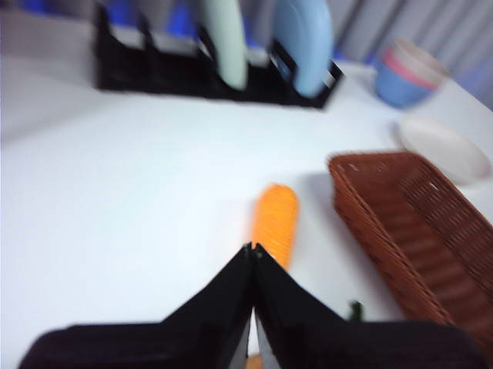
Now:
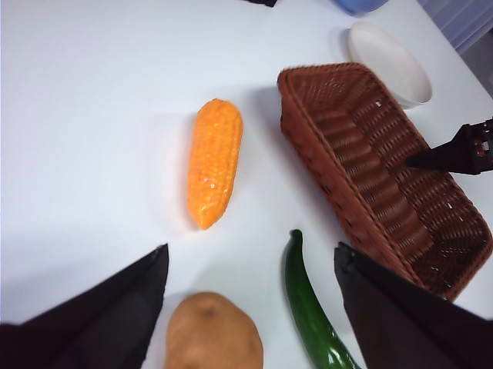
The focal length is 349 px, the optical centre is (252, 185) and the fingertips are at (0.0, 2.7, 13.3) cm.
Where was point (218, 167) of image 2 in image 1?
[277, 239]
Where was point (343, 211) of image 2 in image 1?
[393, 281]
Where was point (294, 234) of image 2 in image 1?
[355, 308]
